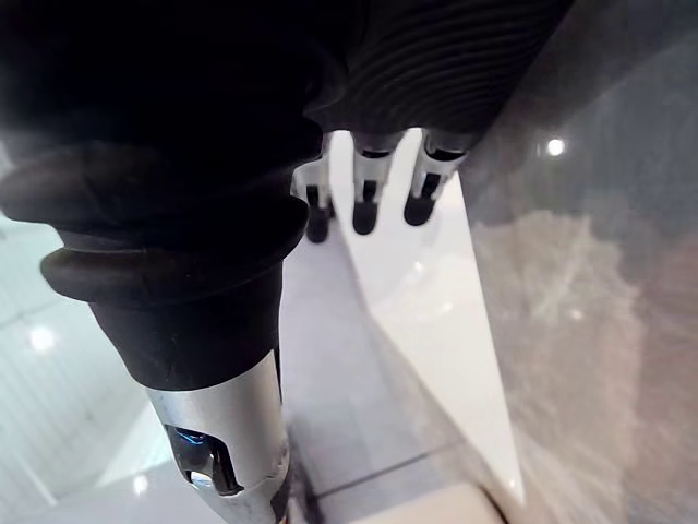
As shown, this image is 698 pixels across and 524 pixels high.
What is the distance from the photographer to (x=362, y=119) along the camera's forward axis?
84mm

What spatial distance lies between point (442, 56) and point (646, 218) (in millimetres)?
58

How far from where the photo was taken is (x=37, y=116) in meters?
0.036

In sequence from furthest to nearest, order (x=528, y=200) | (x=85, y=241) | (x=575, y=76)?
1. (x=528, y=200)
2. (x=575, y=76)
3. (x=85, y=241)

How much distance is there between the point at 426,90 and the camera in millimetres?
75

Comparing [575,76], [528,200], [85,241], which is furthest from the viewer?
[528,200]

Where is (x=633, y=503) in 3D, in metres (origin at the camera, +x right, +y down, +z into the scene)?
(0.095, 0.073, 0.104)

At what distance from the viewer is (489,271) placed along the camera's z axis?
0.425ft

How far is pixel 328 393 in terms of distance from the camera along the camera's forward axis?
0.622 m

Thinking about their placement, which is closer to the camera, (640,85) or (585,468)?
(640,85)

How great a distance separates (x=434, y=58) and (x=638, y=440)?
0.118 meters

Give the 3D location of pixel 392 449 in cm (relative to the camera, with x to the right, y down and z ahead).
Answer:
(10.6, 34.9, 67.3)

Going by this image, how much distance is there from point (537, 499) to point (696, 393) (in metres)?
0.115

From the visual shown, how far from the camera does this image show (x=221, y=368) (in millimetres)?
68

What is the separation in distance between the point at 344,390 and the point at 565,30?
61.6cm

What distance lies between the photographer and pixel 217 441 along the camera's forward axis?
0.246 feet

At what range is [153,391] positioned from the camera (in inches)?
2.76

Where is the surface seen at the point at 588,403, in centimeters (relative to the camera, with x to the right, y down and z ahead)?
(8.1, 4.1, 10.8)

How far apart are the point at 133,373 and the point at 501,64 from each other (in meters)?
0.101

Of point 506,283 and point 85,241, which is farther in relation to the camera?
point 506,283

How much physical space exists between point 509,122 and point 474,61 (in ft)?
0.119

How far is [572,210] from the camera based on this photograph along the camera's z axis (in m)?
0.088

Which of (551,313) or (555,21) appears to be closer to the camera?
(555,21)
